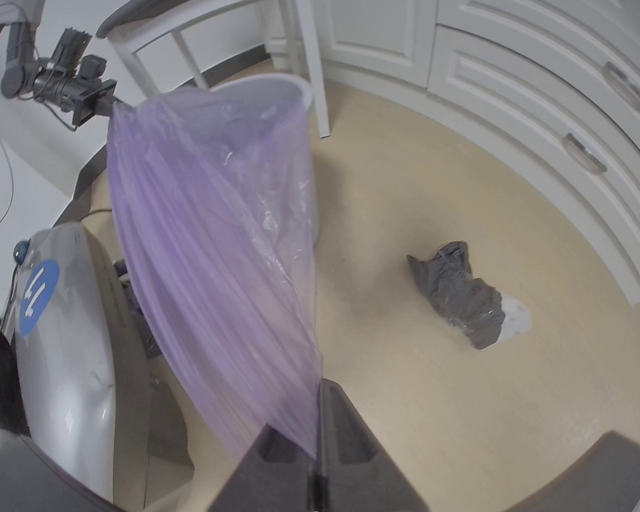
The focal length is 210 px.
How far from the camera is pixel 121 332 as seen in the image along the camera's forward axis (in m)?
0.149

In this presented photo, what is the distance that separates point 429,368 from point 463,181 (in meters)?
0.389

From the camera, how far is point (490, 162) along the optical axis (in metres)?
0.430

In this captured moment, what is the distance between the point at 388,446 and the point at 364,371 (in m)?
0.121

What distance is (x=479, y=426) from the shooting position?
220 millimetres

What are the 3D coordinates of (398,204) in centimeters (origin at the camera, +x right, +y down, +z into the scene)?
(15.4, -10.1, 40.2)

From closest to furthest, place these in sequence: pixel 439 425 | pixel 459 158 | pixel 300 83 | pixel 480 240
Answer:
pixel 300 83
pixel 439 425
pixel 480 240
pixel 459 158

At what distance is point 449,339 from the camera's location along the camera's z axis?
28.6cm

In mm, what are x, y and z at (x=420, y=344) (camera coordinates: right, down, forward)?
(153, 131, 289)

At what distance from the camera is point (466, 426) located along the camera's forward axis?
224mm

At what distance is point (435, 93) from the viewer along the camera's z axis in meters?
0.442

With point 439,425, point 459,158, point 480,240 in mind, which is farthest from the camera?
point 459,158

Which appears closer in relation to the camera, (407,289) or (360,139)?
(407,289)

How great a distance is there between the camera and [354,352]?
297mm

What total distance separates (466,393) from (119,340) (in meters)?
0.441

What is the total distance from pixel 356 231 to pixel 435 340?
22.6 centimetres

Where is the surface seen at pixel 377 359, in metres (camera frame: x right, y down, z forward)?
(0.087, 0.151, 0.289)

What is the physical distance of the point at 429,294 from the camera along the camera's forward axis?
0.983ft

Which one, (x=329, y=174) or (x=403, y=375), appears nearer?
(x=403, y=375)

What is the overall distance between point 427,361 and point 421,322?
6.1 centimetres

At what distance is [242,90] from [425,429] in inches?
21.54

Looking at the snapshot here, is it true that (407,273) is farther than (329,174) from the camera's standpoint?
No

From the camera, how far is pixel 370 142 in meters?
0.493
